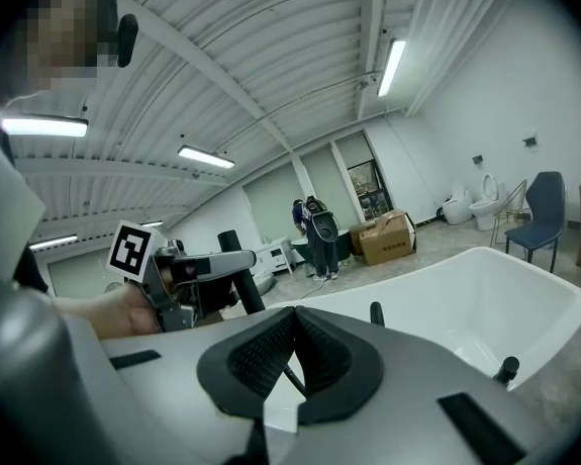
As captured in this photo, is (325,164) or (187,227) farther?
(187,227)

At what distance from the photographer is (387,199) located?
3.198 meters

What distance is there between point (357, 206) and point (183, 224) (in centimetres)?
563.4

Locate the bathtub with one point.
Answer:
[539,282]

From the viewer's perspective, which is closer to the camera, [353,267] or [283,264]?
[353,267]

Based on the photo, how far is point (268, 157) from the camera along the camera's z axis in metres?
3.421

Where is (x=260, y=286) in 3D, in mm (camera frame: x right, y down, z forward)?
(-597, 1053, 2871)

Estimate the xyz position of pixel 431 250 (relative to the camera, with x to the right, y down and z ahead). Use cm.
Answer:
(207.0, 25.2, 173.3)

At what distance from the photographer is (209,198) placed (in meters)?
4.366

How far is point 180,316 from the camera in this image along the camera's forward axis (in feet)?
0.482

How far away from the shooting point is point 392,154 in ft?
9.210

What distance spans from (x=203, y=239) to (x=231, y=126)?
12.165 ft

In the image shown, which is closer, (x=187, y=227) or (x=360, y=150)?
(x=360, y=150)

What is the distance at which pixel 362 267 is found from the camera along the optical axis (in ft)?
7.496

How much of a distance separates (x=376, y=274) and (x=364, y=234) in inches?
30.40

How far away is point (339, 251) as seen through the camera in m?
2.819

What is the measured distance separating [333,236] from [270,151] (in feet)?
8.521

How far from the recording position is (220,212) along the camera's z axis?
14.135 ft
